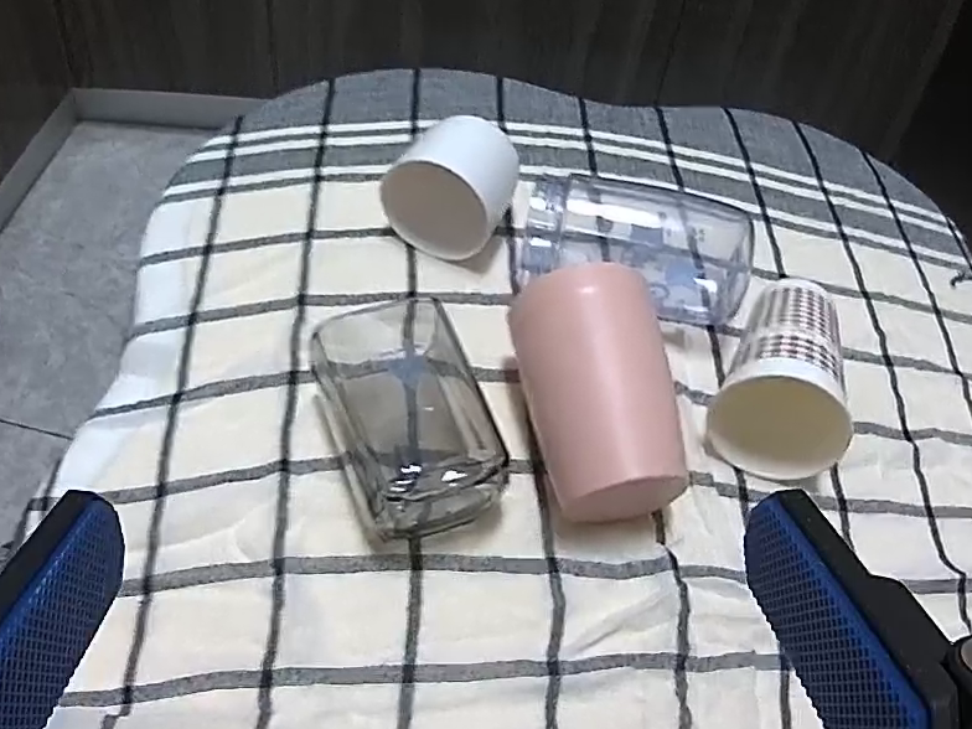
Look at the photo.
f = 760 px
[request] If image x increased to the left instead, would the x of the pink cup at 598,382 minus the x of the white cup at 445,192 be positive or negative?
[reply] Negative.
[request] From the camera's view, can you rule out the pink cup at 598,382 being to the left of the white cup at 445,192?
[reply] Yes.
